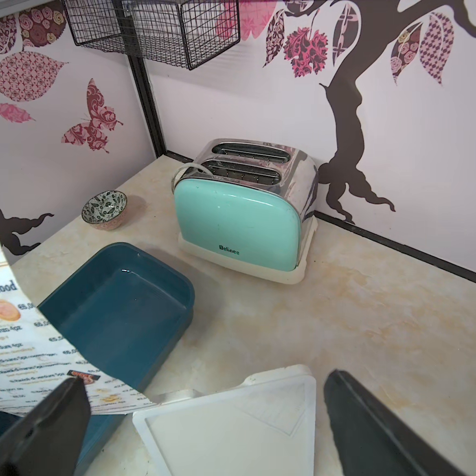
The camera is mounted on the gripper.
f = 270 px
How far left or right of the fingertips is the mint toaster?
60 mm to the right
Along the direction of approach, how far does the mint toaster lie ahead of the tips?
about 369 mm
